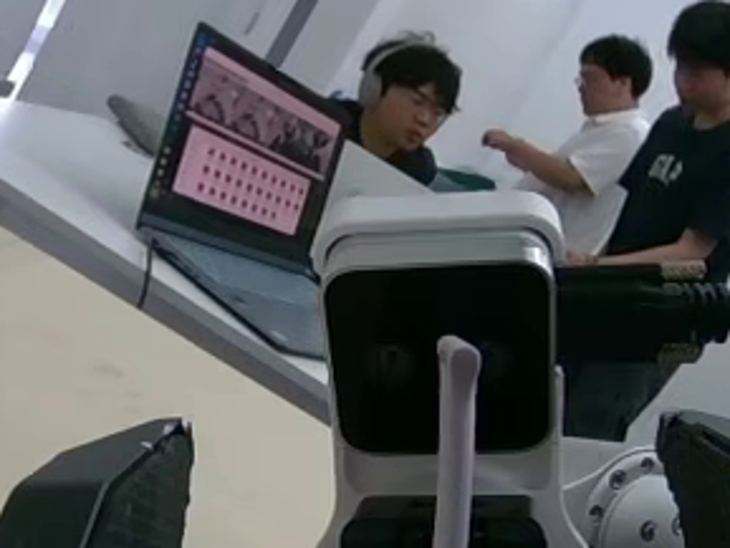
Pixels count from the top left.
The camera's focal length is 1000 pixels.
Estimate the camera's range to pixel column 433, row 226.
178 mm.

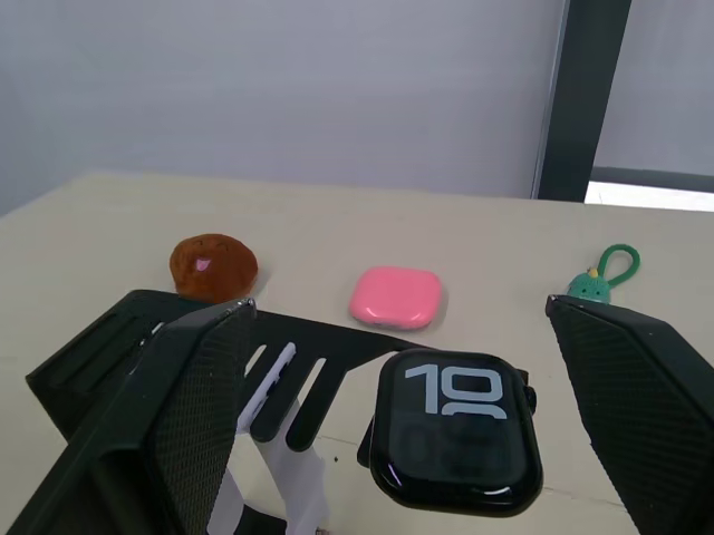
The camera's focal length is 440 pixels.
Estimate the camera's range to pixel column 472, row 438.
92 mm.

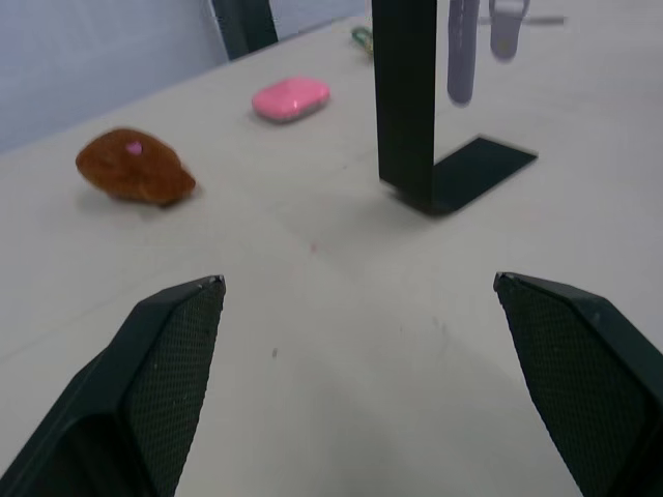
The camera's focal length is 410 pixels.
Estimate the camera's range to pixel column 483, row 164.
336 mm.

